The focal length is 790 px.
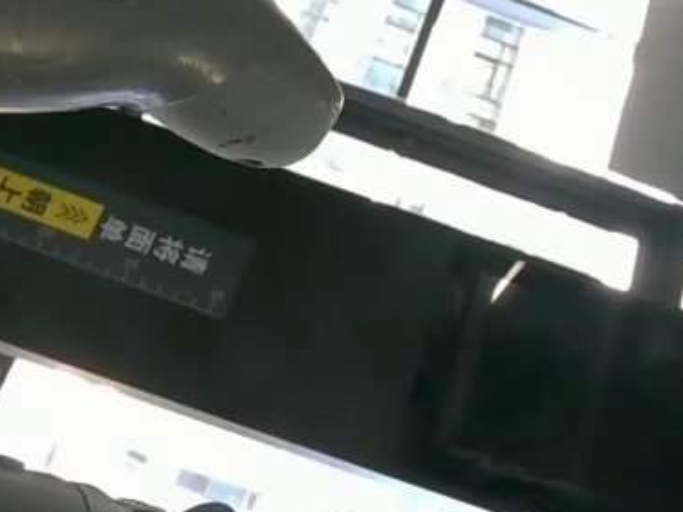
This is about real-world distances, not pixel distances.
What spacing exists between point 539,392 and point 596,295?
5.9cm

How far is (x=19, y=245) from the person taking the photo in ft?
1.31

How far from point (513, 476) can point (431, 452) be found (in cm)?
4.0

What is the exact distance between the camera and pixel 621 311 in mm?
393

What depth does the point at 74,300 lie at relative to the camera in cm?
38.8

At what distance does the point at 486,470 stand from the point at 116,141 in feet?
0.83

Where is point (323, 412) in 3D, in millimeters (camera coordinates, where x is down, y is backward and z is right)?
(75, -371, -9)

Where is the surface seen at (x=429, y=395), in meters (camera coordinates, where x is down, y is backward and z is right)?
(0.068, -0.375, 0.042)

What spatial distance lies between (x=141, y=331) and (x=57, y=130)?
0.12 m

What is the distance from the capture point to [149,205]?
0.41m

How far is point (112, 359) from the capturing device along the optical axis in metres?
0.38

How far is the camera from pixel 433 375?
0.38m

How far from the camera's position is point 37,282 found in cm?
39.1

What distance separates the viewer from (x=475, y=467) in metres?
0.36
